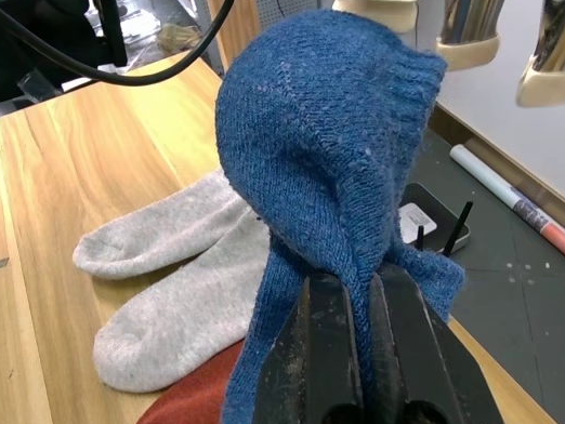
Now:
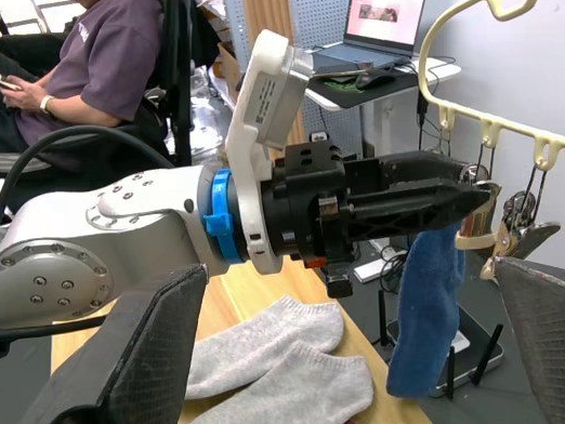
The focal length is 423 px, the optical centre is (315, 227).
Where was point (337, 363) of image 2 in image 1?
hidden
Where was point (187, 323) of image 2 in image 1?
on the gripper
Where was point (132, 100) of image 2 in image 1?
out of view
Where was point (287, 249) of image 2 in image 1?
moved
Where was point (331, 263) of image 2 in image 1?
moved
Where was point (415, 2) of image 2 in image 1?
out of view
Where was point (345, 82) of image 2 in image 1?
out of view
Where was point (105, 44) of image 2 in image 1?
out of view
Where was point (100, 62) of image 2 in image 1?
out of view
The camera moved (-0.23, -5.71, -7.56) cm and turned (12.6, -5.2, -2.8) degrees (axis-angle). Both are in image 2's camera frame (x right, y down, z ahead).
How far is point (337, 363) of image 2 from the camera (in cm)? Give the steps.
Same point in image 1: hidden, so can't triangulate
Depth by eye ≈ 38.6 cm
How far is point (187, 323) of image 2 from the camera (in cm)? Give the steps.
Same point in image 1: it moves with the camera, so can't triangulate
Depth by eye ≈ 9.2 cm
